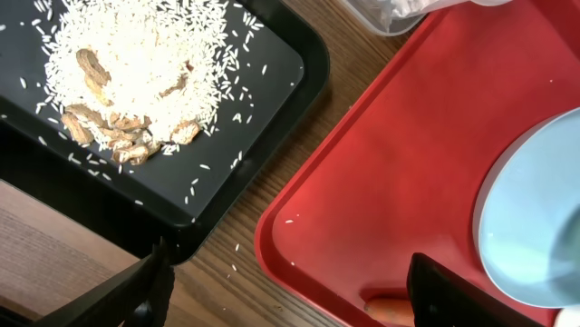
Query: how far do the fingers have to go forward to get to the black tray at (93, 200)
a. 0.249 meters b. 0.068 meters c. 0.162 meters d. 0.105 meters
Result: d
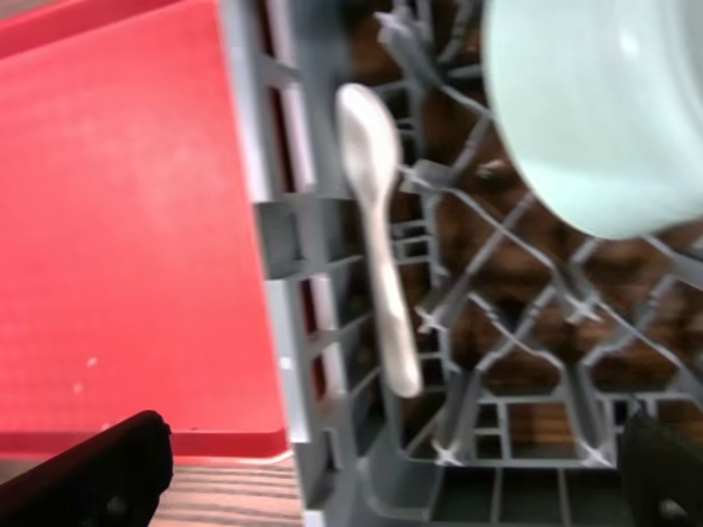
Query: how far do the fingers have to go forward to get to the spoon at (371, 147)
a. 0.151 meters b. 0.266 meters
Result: a
